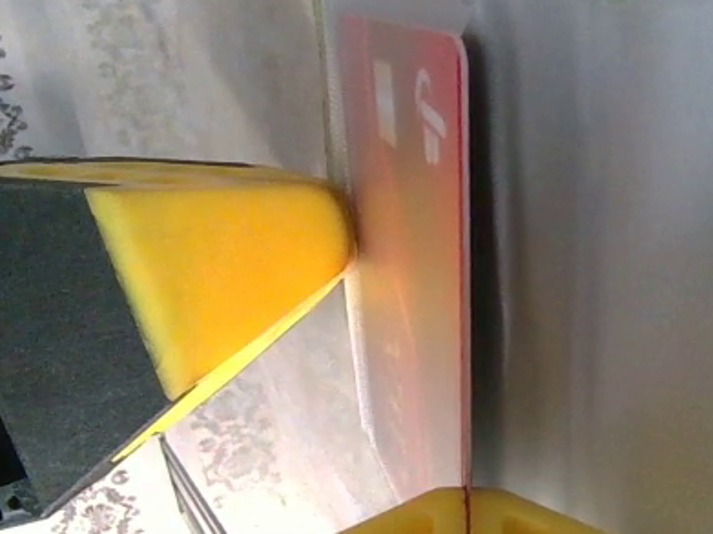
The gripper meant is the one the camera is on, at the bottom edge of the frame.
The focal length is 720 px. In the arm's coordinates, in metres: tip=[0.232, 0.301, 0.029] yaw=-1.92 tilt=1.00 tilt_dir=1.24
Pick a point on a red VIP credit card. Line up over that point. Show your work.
Red VIP credit card: at (403, 75)
Where the gripper would land: (565, 478)
Offset right in the image ~ -0.029 m
Offset up in the image ~ 0.052 m
Image right, in the arm's axes = (cos(yaw), sin(yaw)) = (cos(-1.92), sin(-1.92)) = (-0.342, -0.940)
Image up, in the arm's axes = (-sin(yaw), cos(yaw)) = (0.940, -0.342)
Move = offset right * image right + offset up * image up = -0.029 * (-0.342, -0.940) + 0.052 * (0.940, -0.342) = (0.059, 0.009) m
Target = tip + move = (0.232, 0.301) + (0.059, 0.009) = (0.291, 0.310) m
Distance to move = sqrt(0.059**2 + 0.009**2) = 0.060 m
Lined up before moving (within 0.02 m)? 0.060 >= 0.02, so no
